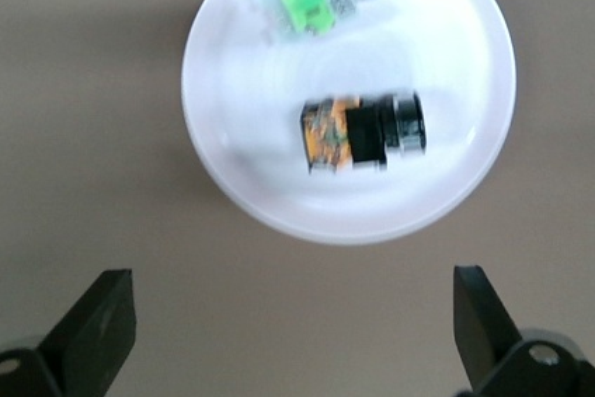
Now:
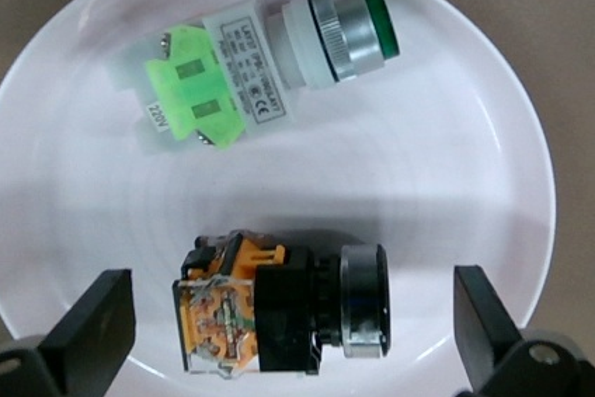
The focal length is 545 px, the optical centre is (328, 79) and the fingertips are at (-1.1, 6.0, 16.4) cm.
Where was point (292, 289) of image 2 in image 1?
[367, 116]
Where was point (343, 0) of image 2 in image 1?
out of view
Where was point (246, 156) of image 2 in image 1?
[331, 47]
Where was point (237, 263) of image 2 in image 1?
[333, 107]
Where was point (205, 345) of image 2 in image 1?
[320, 155]
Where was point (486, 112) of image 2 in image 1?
[469, 10]
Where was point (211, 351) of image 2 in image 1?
[324, 157]
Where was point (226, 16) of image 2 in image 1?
out of view
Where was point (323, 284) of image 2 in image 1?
[384, 113]
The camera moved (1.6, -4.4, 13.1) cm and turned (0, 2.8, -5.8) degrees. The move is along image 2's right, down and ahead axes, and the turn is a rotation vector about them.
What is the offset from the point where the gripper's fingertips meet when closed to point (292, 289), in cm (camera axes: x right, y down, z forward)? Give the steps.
In image 1: (367, 116)
Lens distortion: small
Corrected for the turn = (367, 116) rotated by (0, -2.8, 5.8) degrees = (336, 118)
Parallax in y = 118 − 289 = -171 px
Pixels from centre = 118 − 79 = 39 px
Depth = (focal length × move down − pixels from centre × move ahead) / parallax = (545 × (-4.4) − 39 × 13.1) / (-171) = (-2398 − 510.9) / (-171) = -2908.9 / (-171) = 17.0 cm
Right of the camera = (x − centre x) × depth / focal length = (292 − 328) × 17.0 / 545 = -1.1 cm
Down from the camera = (y − centre y) × depth / focal length = (289 − 79) × 17.0 / 545 = 6.6 cm
Offset = (right, down, depth) − fingertips = (-1.1, 6.6, 17.0) − (-1.1, 6.0, 16.4) = (0.0, 0.6, 0.6) cm
Between the fingers? maybe
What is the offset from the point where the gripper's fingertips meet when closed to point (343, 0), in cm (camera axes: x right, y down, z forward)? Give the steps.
In image 1: out of view, so can't triangulate
Depth ≈ 15.3 cm
Right of the camera = (x − centre x) × depth / focal length = (343 − 328) × 15.3 / 545 = 0.4 cm
Down from the camera = (y − centre y) × depth / focal length = (0 − 79) × 15.3 / 545 = -2.2 cm
Offset = (right, down, depth) − fingertips = (0.4, -2.2, 15.3) − (-1.1, 6.0, 16.4) = (1.5, -8.2, -1.1) cm
Between the fingers? no
